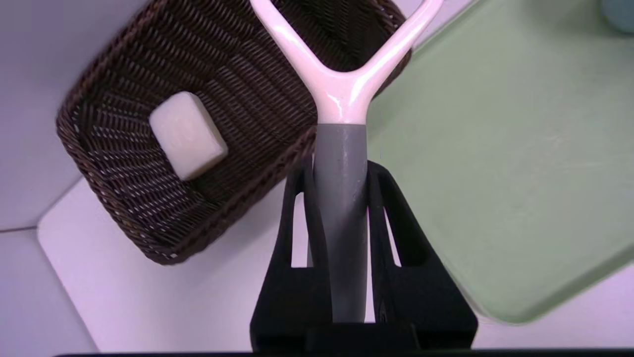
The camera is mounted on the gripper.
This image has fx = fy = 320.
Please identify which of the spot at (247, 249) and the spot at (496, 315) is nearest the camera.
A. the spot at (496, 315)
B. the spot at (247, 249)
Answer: A
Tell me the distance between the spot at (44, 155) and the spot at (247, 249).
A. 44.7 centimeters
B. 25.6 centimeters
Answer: B
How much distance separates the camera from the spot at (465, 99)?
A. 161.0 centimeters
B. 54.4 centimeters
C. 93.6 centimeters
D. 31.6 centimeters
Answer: D
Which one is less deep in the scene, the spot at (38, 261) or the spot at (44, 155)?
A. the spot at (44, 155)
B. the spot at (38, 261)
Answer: A
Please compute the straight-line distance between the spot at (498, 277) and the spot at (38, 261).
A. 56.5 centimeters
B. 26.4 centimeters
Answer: A
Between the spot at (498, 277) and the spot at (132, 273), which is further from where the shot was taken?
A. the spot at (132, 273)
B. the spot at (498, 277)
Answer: A
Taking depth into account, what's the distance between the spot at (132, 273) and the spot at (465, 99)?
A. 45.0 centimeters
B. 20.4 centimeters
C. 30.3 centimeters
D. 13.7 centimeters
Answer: A
